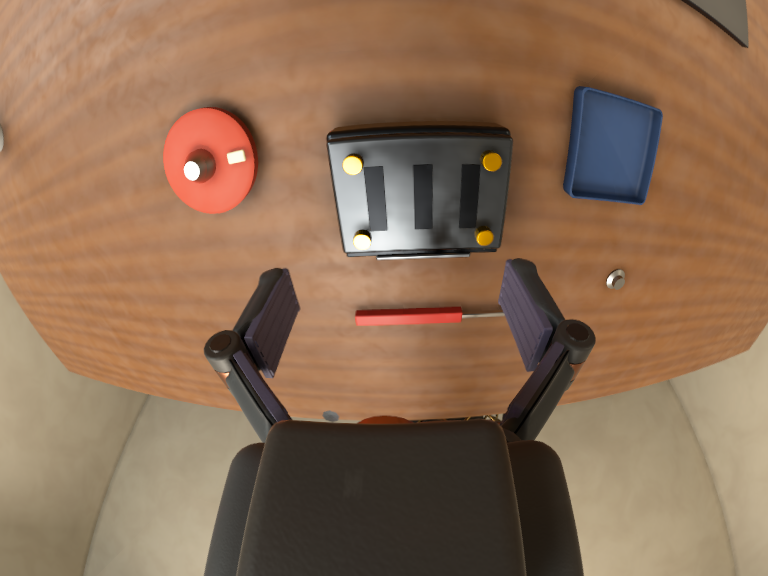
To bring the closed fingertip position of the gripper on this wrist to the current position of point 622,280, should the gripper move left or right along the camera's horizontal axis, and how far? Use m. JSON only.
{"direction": "right", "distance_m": 0.332}

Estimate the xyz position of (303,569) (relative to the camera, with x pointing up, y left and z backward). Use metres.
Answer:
(-0.029, 0.008, -0.021)

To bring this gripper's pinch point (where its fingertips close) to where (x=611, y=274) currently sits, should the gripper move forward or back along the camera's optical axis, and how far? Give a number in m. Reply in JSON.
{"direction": "forward", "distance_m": 0.208}

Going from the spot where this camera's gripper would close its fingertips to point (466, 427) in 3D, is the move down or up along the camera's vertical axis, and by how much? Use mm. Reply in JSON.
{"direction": "down", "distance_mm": 19}

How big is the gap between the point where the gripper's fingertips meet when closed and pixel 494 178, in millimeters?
159

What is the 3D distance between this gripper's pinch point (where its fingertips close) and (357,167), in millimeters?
128

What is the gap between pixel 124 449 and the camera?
1.778 meters

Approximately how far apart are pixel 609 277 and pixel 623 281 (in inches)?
0.94

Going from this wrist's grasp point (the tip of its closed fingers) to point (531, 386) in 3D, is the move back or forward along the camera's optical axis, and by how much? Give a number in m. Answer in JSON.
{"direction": "back", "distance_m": 0.062}

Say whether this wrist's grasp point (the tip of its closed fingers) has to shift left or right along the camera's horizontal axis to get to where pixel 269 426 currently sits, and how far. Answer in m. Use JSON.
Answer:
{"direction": "left", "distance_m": 0.039}

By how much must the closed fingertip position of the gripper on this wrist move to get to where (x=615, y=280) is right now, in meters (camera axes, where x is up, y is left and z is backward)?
(0.009, -0.320, -0.204)

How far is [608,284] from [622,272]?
0.028m

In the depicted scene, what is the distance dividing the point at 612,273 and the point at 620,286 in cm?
2.5

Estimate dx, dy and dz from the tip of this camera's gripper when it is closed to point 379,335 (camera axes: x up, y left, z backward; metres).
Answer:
(-0.070, 0.013, -0.294)

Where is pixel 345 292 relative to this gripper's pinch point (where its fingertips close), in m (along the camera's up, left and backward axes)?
(-0.008, 0.055, -0.247)

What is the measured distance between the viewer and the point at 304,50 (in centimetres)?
21.0

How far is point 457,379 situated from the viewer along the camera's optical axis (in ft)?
1.622

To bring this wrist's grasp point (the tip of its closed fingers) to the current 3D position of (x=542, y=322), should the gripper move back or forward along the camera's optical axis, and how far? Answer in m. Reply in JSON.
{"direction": "back", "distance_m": 0.043}

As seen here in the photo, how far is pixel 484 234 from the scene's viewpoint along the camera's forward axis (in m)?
0.255

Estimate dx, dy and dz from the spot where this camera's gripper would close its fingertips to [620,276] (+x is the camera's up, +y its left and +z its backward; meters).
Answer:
(0.014, -0.329, -0.202)
